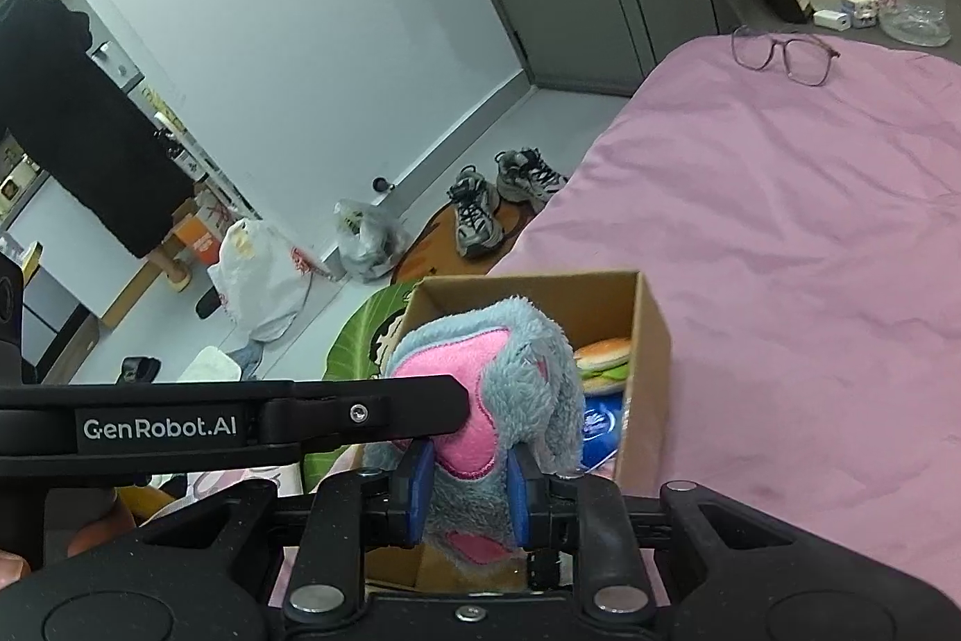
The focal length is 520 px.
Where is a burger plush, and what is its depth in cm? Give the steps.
Position in the image: (603, 363)
Edges: (601, 341), (612, 393)
Size in the image = √((612 - 601)² + (393 - 341)²) = 53 px
True size ≈ 3.2 cm
Depth = focal length × true size / size in the image = 520 × 3.2 / 53 = 31.4 cm
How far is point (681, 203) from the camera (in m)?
0.409
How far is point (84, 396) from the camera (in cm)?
7.2
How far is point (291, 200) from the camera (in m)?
1.277
